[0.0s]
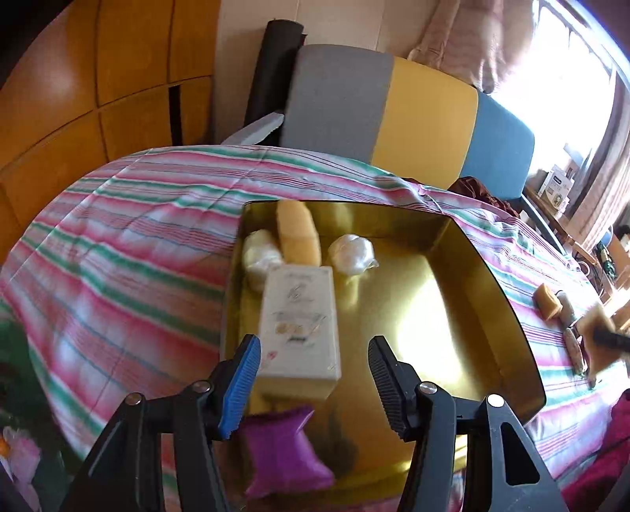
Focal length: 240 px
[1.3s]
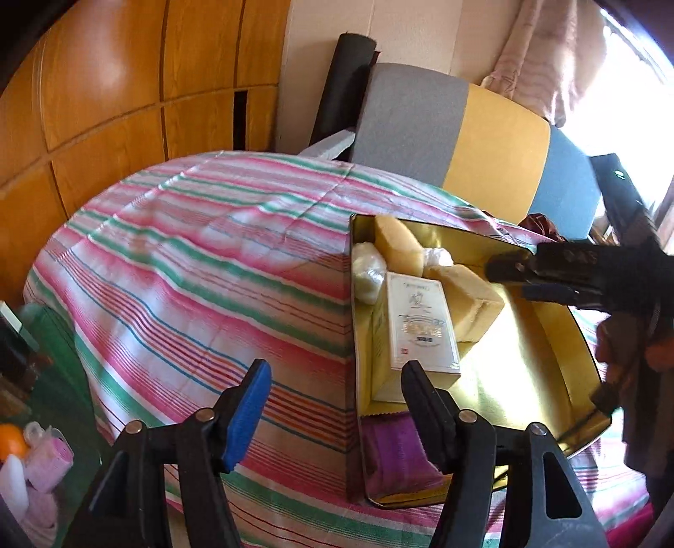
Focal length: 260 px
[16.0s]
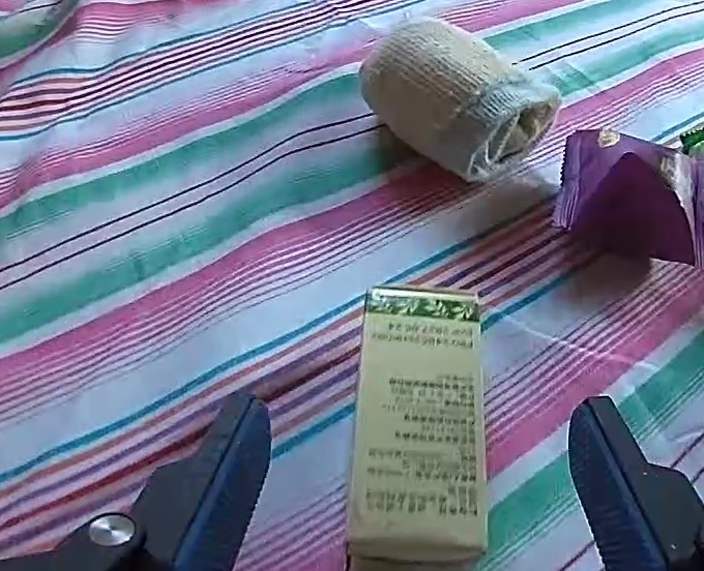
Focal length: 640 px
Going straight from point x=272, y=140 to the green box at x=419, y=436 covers 16 cm.
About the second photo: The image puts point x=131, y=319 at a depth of 19 cm.
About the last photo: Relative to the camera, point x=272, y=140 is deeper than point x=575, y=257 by 3 cm.
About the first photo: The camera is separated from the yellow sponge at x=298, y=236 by 22 cm.
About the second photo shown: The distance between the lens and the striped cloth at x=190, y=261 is 26 cm.
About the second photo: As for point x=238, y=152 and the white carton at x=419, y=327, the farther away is point x=238, y=152.
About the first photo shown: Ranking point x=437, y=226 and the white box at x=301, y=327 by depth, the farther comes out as point x=437, y=226.
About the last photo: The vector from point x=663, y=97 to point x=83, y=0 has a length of 29 cm.
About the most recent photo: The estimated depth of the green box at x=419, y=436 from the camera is 12 cm.
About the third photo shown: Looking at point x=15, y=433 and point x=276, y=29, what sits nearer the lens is point x=15, y=433.
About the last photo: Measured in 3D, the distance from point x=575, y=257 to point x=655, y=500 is 14 cm.
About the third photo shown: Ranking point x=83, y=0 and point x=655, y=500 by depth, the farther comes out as point x=83, y=0.
